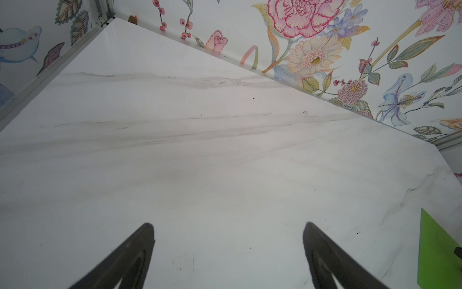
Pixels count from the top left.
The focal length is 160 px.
By how much should the gripper move forward to bring its tips level with the marble near [157, 135]? Answer: approx. 7.4 inches
Does aligning the hand with the marble near [157, 135] involve moving right? True or false? Answer: false
